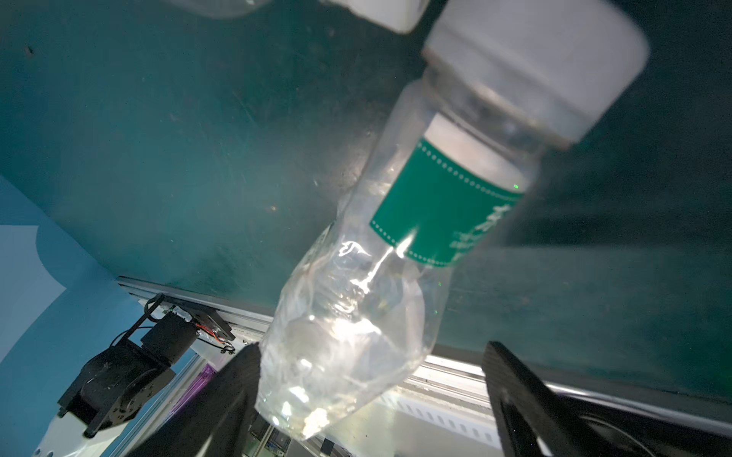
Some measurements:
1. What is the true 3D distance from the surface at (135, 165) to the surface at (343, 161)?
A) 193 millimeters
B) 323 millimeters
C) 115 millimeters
A) 193 millimeters
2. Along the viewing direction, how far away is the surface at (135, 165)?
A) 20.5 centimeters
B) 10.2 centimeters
A) 20.5 centimeters
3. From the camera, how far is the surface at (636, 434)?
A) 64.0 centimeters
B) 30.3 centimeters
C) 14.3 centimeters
C) 14.3 centimeters
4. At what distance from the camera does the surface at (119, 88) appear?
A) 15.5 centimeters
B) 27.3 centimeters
A) 15.5 centimeters
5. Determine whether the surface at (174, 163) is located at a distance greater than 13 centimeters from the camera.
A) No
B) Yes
B) Yes
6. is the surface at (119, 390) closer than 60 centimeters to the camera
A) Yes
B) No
A) Yes
